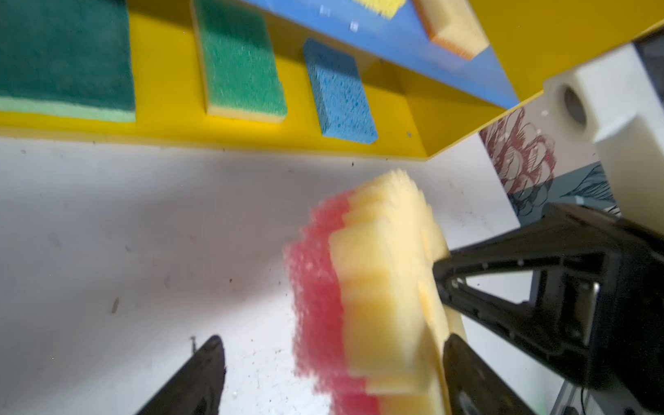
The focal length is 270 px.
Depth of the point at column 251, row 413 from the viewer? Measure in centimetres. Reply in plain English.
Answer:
Approximately 19.1 cm.
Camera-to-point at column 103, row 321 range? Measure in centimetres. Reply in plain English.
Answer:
Looks like 16.1 cm.
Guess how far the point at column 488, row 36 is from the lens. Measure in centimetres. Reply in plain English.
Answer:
Roughly 34.7 cm.
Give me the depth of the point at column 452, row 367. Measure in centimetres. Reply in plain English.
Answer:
The camera is 9.1 cm from the point at column 452, row 367.
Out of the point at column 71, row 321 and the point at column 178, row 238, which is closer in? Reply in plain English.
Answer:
The point at column 71, row 321 sits closer.
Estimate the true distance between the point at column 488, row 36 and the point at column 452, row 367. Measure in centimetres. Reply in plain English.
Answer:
Just about 39.9 cm.
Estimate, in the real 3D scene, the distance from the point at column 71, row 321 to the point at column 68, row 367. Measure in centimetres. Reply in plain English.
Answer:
2.1 cm
